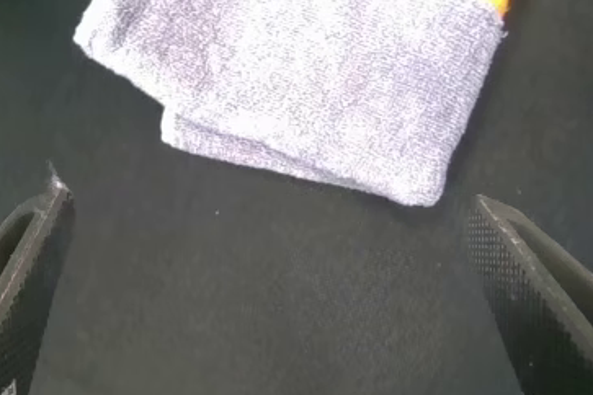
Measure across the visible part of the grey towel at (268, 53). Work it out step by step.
Real span ≈ 16.7 cm
Opposite edges: (92, 0), (467, 115)
Span in pixels = √((467 - 92)² + (115 - 0)²) = 392 px
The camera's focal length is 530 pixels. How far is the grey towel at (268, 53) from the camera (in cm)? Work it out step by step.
Distance = focal length × real span / span in pixels = 530 × 16.7 / 392 = 22.6 cm
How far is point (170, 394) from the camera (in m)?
0.294
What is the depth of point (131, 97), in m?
0.285
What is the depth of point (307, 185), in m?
0.278
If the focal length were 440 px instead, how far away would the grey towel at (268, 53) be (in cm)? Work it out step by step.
Distance = focal length × real span / span in pixels = 440 × 16.7 / 392 = 18.7 cm
